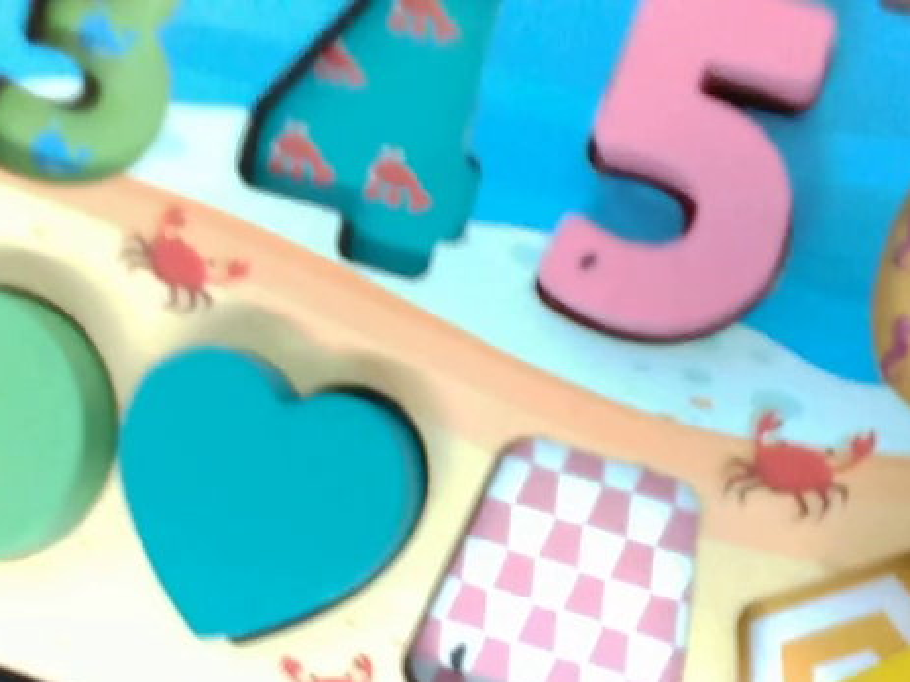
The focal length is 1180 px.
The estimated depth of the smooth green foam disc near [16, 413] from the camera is 9.7 cm.
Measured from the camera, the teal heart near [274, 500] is 9.5 cm away.
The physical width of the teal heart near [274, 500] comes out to 2.4 cm.
